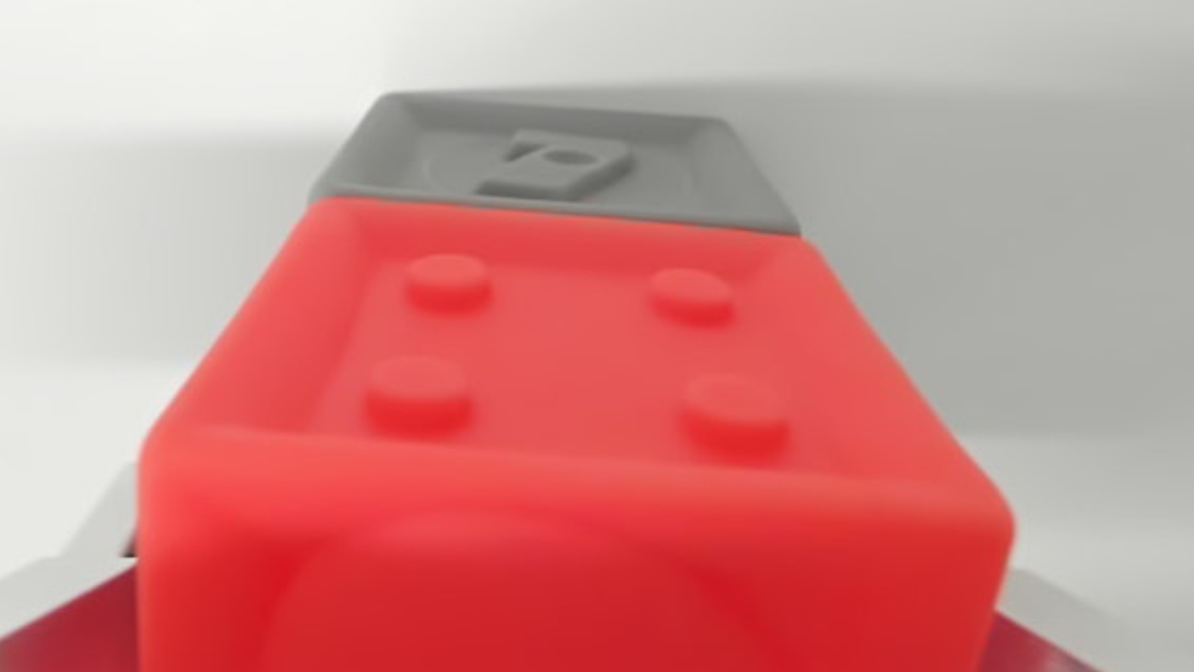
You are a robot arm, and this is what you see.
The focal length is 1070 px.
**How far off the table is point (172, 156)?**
Its height is 0.0 centimeters.

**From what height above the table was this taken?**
It's 16.4 centimeters up.

